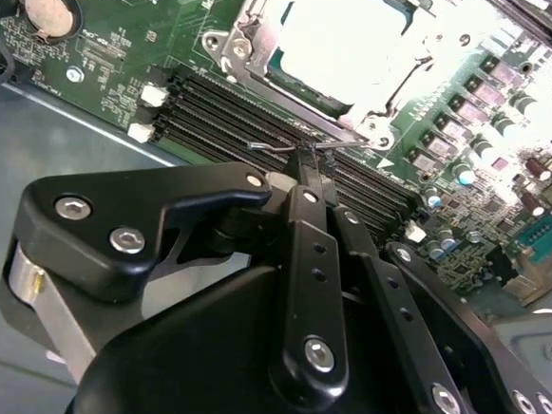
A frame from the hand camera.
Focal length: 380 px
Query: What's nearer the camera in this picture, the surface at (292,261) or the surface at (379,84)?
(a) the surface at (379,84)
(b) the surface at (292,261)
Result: (b)
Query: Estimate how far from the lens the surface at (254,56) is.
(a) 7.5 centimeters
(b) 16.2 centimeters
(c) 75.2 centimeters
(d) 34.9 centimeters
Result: (b)
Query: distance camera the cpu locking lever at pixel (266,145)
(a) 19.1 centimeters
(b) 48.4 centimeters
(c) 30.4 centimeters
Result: (a)
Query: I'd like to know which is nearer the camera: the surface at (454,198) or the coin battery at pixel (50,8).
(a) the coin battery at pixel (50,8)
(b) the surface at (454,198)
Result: (a)
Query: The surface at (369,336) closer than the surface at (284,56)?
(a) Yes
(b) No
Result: (a)
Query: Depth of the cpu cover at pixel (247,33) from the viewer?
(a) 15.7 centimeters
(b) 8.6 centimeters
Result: (a)
